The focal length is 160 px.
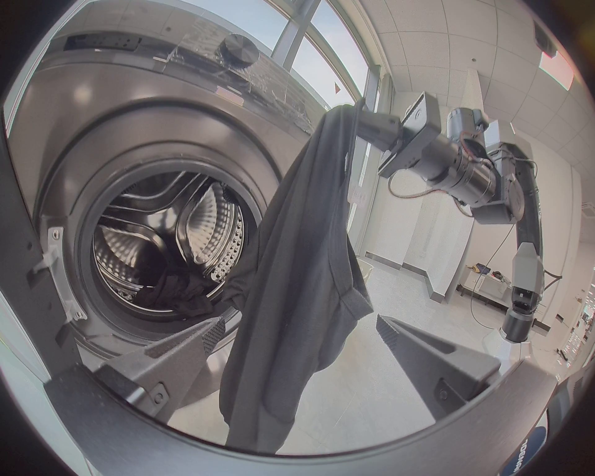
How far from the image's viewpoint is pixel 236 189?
0.781 ft

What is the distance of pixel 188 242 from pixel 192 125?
40.0 centimetres

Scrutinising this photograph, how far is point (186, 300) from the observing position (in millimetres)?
312

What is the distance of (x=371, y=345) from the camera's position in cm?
69.4

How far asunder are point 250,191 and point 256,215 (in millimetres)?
47

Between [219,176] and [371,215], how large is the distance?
2.345 metres

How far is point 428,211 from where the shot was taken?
6.474ft

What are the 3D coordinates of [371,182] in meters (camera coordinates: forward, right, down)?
(1.998, 1.008, -0.736)

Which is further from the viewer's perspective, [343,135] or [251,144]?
[251,144]

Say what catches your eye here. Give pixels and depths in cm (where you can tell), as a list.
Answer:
- black garment (291,297)
- drum (204,229): 50.6 cm

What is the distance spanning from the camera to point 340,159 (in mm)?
129

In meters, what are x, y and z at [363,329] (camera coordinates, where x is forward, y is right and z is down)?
(0.812, 0.385, 0.533)

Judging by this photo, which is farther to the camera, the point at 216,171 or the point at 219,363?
the point at 219,363

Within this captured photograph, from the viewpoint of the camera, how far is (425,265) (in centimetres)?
212.0

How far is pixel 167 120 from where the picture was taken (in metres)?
0.131

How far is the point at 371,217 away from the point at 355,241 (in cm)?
46.7

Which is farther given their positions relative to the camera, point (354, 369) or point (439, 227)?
point (439, 227)

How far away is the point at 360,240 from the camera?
7.258ft
